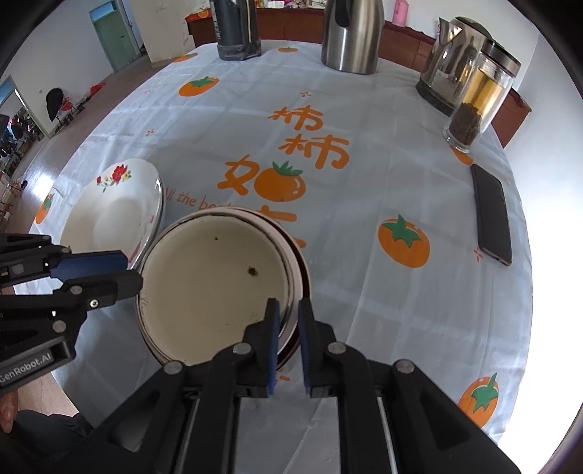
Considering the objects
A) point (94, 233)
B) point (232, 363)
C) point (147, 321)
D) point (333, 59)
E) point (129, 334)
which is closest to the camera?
point (232, 363)

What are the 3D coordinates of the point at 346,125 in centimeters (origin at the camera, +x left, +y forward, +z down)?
(-8.8, 27.5, -17.6)

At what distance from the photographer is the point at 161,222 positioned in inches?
7.58

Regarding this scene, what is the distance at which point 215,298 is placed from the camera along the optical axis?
0.553 ft

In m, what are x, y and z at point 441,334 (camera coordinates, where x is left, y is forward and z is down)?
(-0.157, 0.172, 0.085)

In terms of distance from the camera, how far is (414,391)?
2.06 inches

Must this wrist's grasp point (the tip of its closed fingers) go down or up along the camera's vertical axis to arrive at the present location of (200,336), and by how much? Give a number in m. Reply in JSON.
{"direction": "down", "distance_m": 0.028}

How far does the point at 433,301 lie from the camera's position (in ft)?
0.607

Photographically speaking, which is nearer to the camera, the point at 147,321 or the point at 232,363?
the point at 232,363

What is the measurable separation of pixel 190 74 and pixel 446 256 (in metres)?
0.634

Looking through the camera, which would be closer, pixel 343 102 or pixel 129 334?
pixel 129 334

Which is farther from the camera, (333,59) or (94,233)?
(333,59)

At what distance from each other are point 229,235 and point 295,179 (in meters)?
0.117

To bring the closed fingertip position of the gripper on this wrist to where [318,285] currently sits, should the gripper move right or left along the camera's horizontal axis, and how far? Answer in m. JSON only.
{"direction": "right", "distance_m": 0.028}

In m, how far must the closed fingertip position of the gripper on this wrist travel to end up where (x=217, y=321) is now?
0.065

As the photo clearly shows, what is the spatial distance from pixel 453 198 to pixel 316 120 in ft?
0.723

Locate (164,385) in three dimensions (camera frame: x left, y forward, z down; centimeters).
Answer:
(4.0, 5.6, 4.5)

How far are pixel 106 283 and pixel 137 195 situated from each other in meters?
0.168

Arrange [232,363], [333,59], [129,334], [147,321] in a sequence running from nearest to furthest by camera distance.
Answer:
[232,363]
[147,321]
[129,334]
[333,59]

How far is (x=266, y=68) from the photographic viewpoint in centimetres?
36.4

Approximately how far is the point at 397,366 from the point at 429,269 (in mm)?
173

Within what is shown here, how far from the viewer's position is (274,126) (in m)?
0.278

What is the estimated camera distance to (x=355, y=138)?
264 mm

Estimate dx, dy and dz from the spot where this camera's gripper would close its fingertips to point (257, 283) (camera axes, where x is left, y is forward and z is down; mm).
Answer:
(23, 42, -10)

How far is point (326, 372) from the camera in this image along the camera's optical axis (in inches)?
2.83

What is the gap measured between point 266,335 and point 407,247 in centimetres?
18.3

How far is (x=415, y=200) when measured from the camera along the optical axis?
228 millimetres
